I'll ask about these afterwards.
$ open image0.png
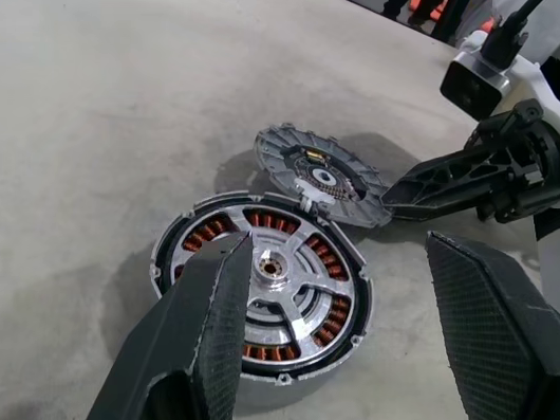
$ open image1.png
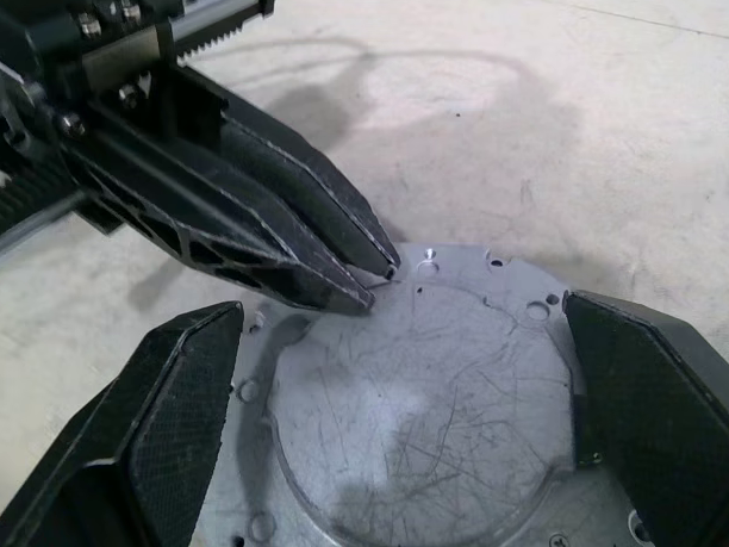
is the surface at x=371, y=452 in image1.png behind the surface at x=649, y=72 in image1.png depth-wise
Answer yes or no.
no
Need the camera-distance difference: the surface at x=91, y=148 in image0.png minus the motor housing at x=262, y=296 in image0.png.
5.1 centimeters
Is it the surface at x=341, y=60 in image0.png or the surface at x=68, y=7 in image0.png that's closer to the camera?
the surface at x=68, y=7 in image0.png
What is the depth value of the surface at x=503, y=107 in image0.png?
25.3 centimeters
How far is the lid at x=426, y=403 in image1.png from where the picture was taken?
9.3 centimeters
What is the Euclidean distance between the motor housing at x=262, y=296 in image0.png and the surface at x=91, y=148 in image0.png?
11.2 centimeters
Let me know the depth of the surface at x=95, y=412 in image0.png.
5.8 centimeters
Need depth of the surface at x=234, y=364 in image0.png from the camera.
8.3 centimeters
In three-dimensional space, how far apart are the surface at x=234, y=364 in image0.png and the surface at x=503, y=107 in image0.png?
24.6 centimeters
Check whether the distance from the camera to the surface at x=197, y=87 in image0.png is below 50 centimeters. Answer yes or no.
yes
